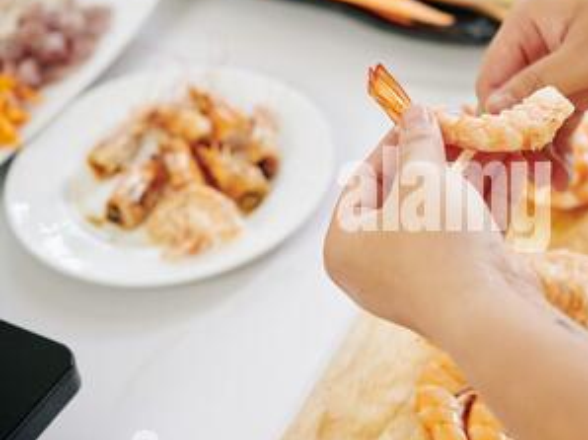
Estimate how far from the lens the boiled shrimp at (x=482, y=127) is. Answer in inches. 30.3 in
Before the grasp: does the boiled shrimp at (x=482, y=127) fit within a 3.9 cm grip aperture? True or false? true
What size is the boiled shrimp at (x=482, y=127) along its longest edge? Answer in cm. 10.4 cm
